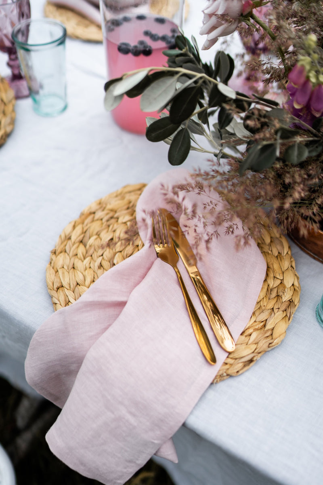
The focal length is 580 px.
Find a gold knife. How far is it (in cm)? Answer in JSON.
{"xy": [199, 284], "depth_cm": 68.4}
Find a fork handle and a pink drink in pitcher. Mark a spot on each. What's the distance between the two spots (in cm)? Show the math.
Fork handle: pixel (197, 323), depth ≈ 64.7 cm
Pink drink in pitcher: pixel (135, 55), depth ≈ 85.9 cm
Gap across the image ≈ 37.5 cm
Depth gap = 85.9 - 64.7 = 21.2 cm
Distance = √(gap across the image² + depth gap²) = √(37.5² + 21.2²) = 43.1 cm
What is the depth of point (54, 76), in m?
0.96
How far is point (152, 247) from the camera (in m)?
0.71
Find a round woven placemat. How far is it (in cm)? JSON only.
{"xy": [123, 240], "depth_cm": 74.1}
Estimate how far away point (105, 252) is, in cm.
73.4
